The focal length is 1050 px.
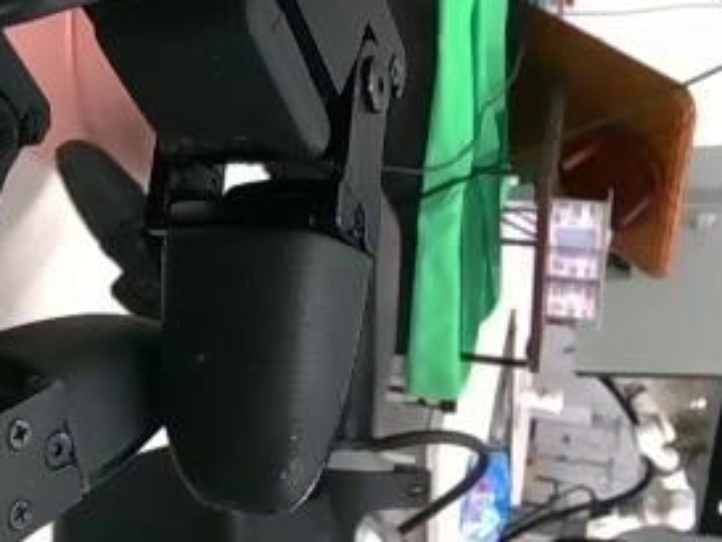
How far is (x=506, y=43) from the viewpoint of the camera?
1230 mm

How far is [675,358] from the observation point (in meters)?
1.47

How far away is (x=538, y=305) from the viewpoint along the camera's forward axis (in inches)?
46.54

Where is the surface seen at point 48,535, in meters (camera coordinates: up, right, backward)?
(-0.117, -0.139, -0.462)

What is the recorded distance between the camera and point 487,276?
1.24 metres

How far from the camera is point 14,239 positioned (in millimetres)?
412

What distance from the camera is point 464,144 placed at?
106.7 centimetres

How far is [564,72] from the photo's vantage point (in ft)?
4.16

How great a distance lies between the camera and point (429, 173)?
42.00 inches

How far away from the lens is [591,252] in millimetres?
1149
